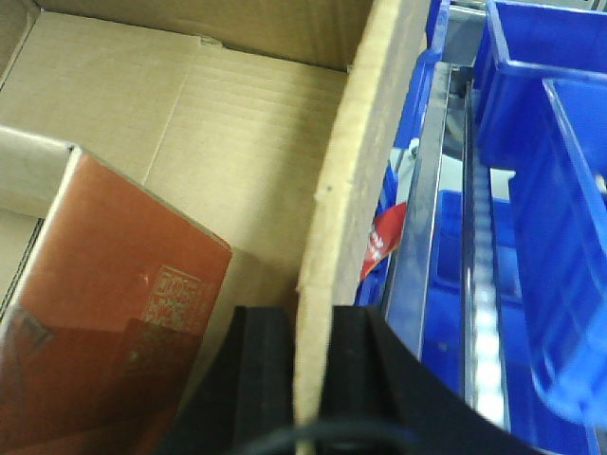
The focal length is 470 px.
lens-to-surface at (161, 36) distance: 33.8 centimeters
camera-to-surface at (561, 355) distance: 41.2 centimeters
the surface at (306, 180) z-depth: 29.3 centimeters
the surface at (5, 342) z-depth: 11.5 centimeters
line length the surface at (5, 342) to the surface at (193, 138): 21.2 centimeters
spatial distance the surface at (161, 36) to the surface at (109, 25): 4.2 centimeters
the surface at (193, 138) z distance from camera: 31.1 centimeters
